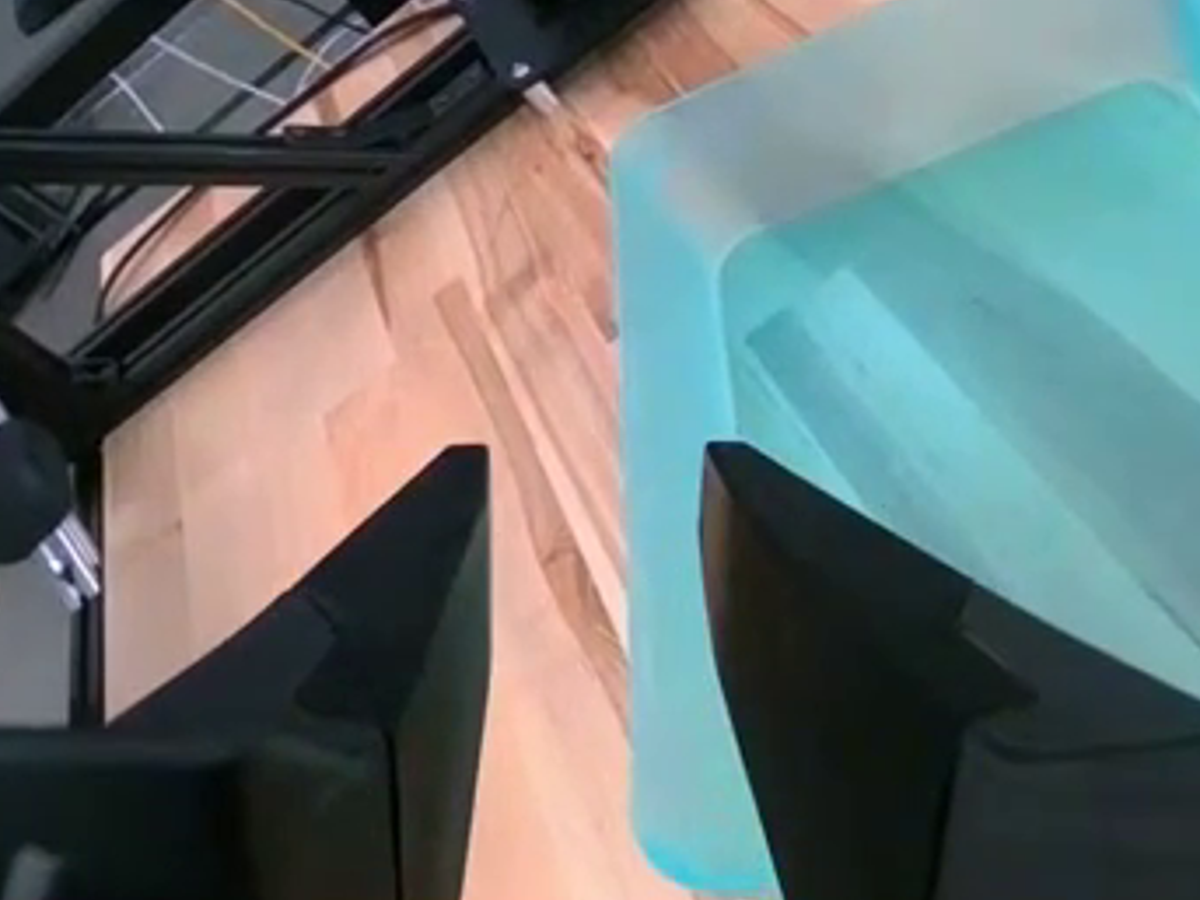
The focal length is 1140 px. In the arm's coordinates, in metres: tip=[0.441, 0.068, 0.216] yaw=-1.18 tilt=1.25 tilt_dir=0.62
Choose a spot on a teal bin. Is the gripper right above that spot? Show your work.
Teal bin: at (1019, 278)
Where the gripper would land: below the image
Gap right in the image ~ 0.037 m
Gap up in the image ~ 0.201 m
Image right, in the arm's axes = (cos(yaw), sin(yaw)) = (cos(-1.18), sin(-1.18)) = (0.381, -0.925)
Image up, in the arm's axes = (-sin(yaw), cos(yaw)) = (0.925, 0.381)
Move = gap right * image right + gap up * image up = 0.037 * (0.381, -0.925) + 0.201 * (0.925, 0.381) = (0.200, 0.042) m
Target = tip + move = (0.441, 0.068) + (0.200, 0.042) = (0.641, 0.110) m
Distance to move = sqrt(0.200**2 + 0.042**2) = 0.204 m
Lined up (within 0.02 m)? 0.204 >= 0.02, so no
